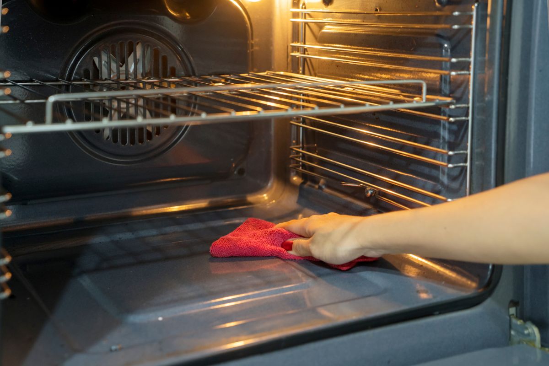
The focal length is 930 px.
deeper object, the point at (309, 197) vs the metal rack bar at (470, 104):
the point at (309, 197)
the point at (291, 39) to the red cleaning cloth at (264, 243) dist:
0.38 m
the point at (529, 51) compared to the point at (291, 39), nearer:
the point at (529, 51)
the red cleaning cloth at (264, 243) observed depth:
1.29 m
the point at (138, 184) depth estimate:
1.44 m
